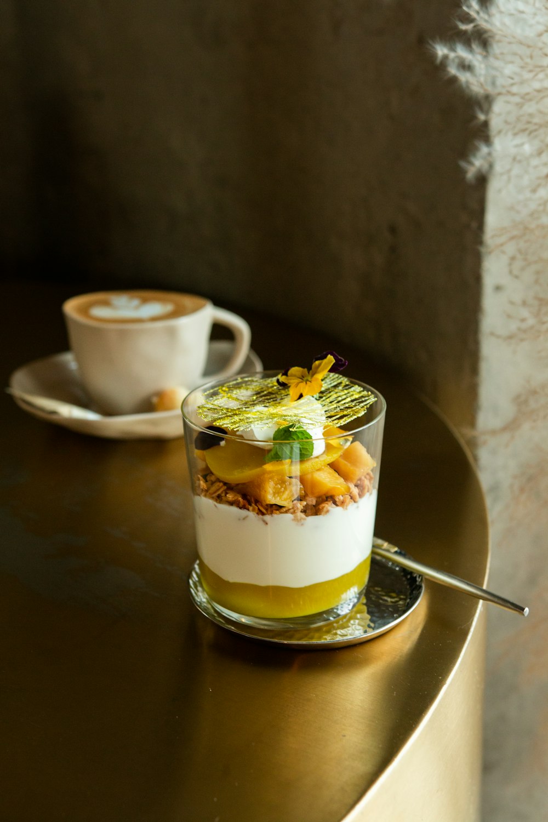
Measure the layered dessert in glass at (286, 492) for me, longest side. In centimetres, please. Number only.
11

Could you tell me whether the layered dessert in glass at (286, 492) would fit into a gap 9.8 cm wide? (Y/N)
Y

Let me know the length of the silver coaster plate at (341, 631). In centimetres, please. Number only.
9

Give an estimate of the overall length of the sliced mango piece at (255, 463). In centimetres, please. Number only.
5

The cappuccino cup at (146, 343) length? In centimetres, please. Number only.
11

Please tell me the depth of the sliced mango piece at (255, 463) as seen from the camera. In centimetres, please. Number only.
47

